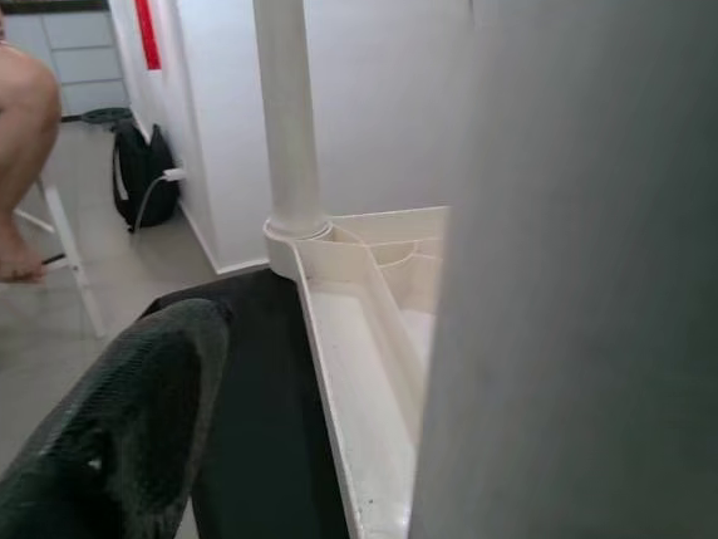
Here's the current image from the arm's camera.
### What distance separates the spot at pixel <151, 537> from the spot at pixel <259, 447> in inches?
Approximately 7.9 inches.

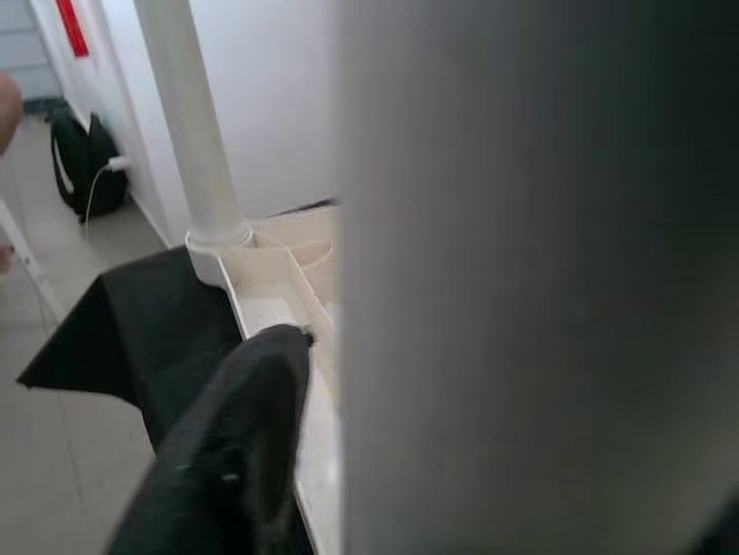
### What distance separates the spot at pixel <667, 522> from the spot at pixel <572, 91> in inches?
Approximately 2.4 inches.

